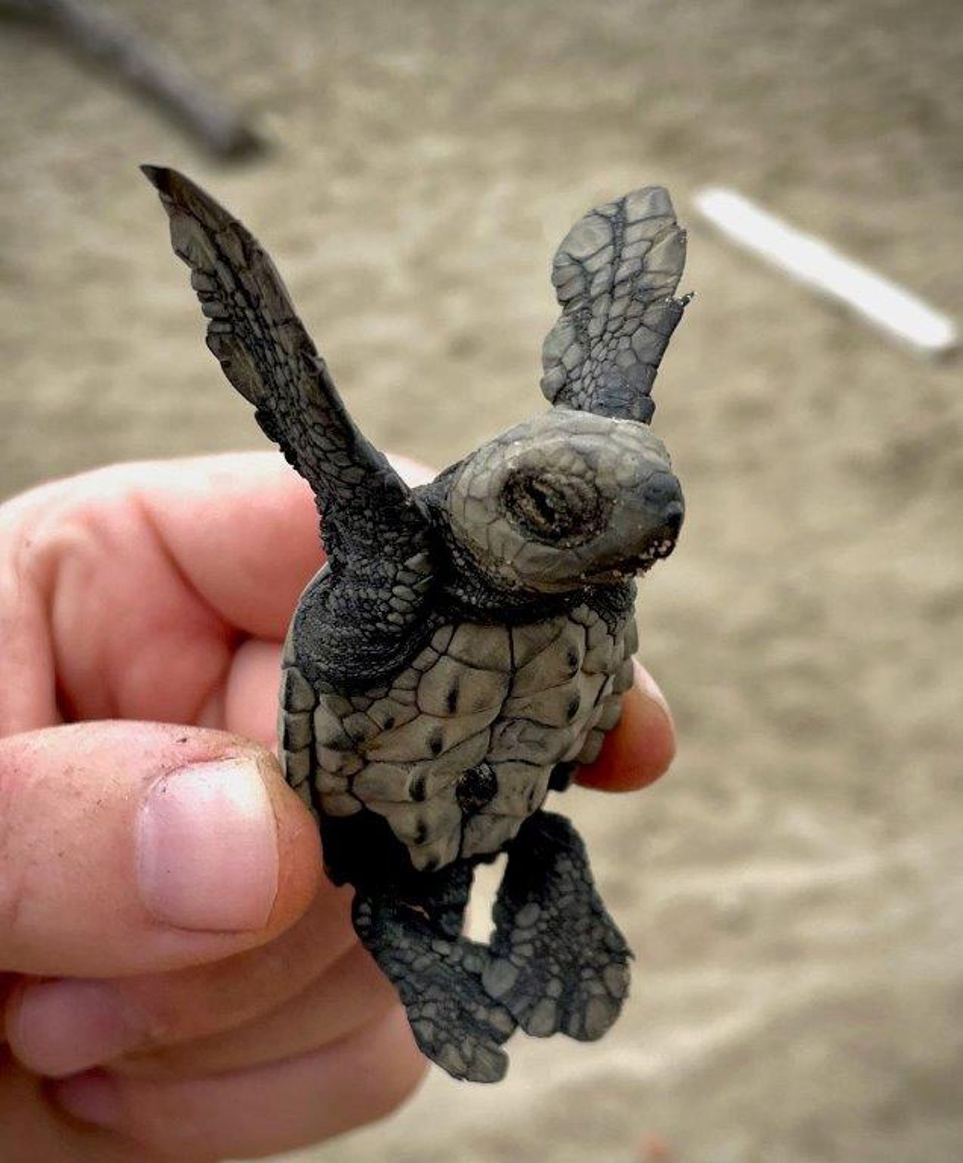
What's the range from the camera to the baby sea turtle hatchling? about 16.9 centimetres
Is the separation between the spot at pixel (573, 633) and the camera under 10 centimetres? no
From this vantage point, how far off is the spot at pixel (260, 575)? about 23.8 centimetres
How far back from the lens is the spot at pixel (30, 709)? about 22.1 centimetres
How far into the scene is the spot at pixel (459, 560), counting from the camera? about 16.8 centimetres
Between the spot at pixel (573, 633) and the baby sea turtle hatchling @ (465, 627), what's the distance? about 0.9 centimetres
